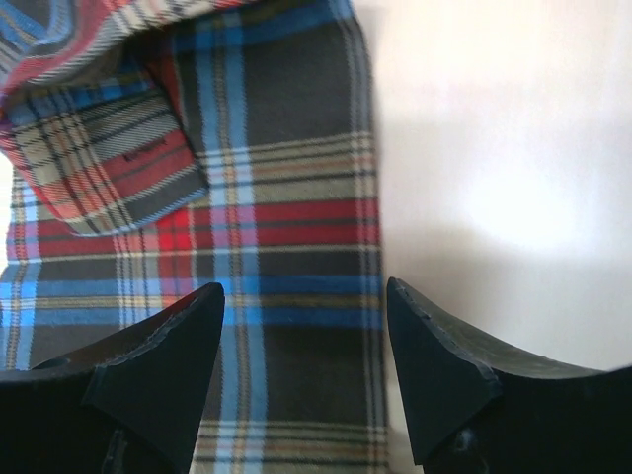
end effector lateral offset to the plaid cloth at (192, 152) (cm):
4.7 left
the plaid cloth camera depth (cm):
16.2
